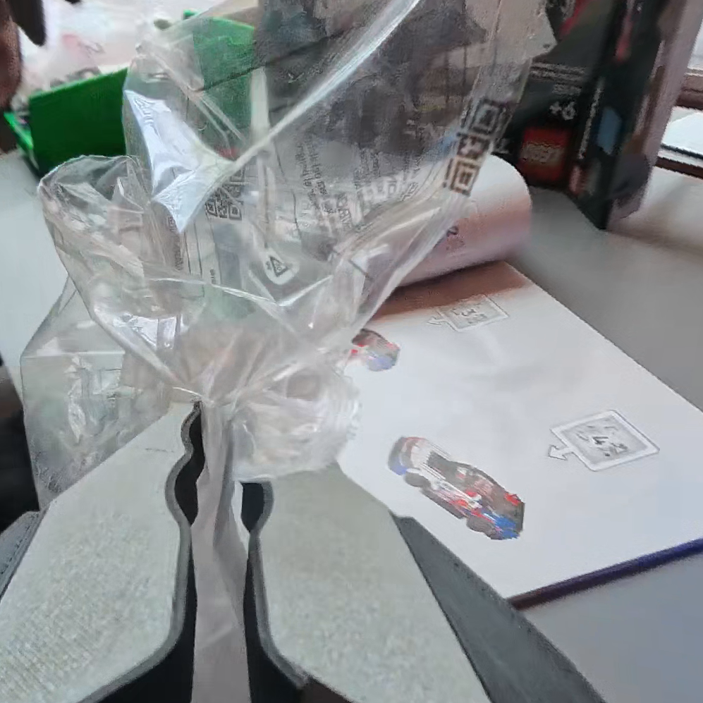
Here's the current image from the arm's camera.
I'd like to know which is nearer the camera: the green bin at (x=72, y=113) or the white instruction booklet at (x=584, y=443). The white instruction booklet
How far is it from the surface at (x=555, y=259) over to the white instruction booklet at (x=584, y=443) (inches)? ~7.7in
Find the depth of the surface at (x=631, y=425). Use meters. ~0.351m
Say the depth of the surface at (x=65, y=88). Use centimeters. ~62.4cm
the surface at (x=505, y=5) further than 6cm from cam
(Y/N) Y
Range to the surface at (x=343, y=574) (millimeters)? ~81mm
